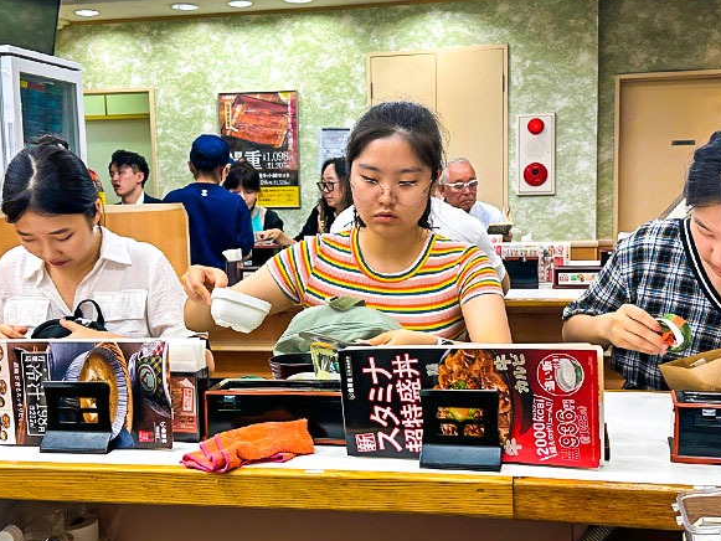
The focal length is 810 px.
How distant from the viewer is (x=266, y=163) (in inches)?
305

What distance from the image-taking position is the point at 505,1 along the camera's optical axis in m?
6.99

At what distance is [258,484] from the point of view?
4.33 feet

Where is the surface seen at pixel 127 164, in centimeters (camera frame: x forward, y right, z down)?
(628, -175, -80)

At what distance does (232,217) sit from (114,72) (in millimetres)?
4083

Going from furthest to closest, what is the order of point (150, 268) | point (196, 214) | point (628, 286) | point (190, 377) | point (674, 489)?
point (196, 214), point (150, 268), point (628, 286), point (190, 377), point (674, 489)

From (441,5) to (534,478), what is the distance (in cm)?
653

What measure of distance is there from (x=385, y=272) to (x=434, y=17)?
5.80 metres

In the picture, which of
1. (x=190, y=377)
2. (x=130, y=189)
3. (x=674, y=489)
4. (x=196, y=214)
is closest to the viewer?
(x=674, y=489)

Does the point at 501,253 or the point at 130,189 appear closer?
the point at 501,253

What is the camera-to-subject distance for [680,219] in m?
1.78

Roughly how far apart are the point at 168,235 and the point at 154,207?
0.13m

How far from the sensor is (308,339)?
5.26ft

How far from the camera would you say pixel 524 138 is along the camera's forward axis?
702cm

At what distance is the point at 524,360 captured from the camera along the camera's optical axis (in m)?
1.23

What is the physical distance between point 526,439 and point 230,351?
3.00m

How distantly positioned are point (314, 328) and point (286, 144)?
6.21m

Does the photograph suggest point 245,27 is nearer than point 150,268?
No

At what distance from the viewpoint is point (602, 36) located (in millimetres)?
7143

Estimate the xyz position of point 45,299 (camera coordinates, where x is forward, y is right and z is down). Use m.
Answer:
(2.35, -0.88, 0.08)

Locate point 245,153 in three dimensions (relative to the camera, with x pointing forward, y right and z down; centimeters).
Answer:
(777, -108, -111)

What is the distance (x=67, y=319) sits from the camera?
1982 millimetres

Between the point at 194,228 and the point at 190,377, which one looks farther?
the point at 194,228
